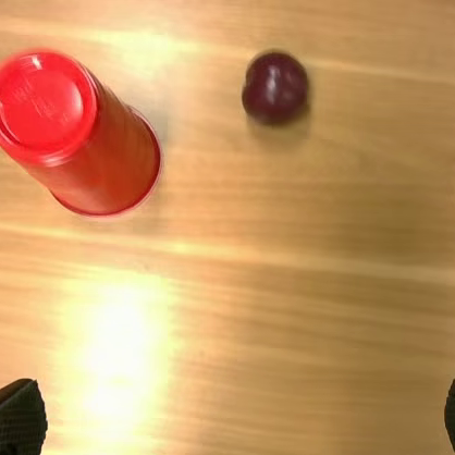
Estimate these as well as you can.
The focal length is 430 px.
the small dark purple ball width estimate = 49 millimeters.
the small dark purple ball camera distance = 303 millimeters.
